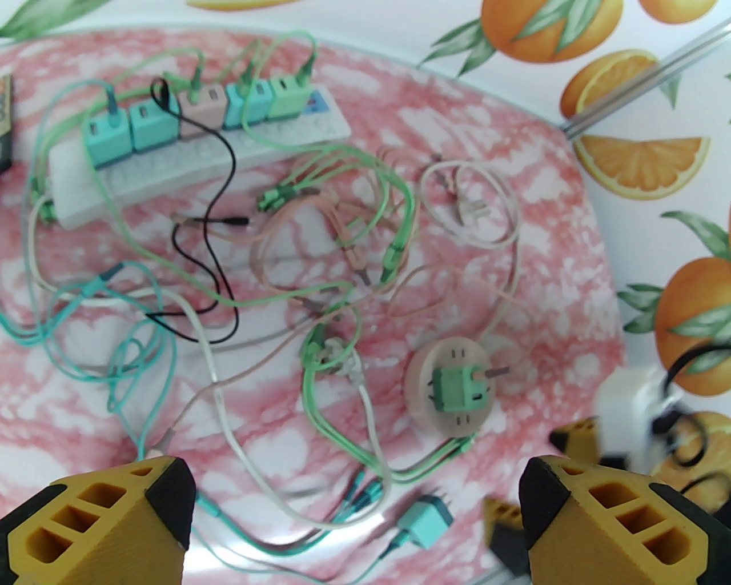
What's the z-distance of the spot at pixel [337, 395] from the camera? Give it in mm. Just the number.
334

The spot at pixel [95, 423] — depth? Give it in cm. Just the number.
23.6

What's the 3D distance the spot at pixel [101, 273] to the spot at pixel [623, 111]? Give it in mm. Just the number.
939

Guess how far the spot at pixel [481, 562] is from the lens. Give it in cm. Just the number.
35.2

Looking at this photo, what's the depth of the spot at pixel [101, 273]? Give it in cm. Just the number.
24.5

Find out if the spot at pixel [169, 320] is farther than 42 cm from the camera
No

